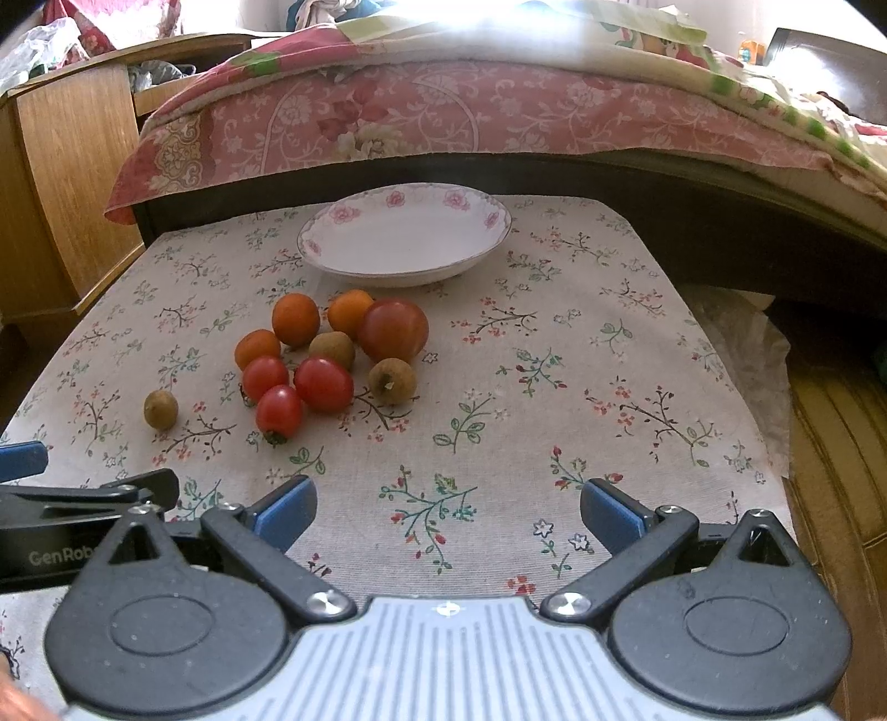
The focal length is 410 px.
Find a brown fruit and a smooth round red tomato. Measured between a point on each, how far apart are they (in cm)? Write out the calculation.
Brown fruit: at (395, 324), depth: about 23.8 cm
Smooth round red tomato: at (321, 381), depth: about 22.3 cm
Difference across the image: about 5.2 cm
Depth difference = 23.8 - 22.3 = 1.5 cm
Straight-line distance = sqrt(difference across the image^2 + depth difference^2) = sqrt(5.2^2 + 1.5^2) = 5.4 cm
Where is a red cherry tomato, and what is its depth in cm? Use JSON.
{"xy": [278, 411], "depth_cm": 20.8}
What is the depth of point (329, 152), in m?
0.40
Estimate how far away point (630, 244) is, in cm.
36.1
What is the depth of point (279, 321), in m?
0.26
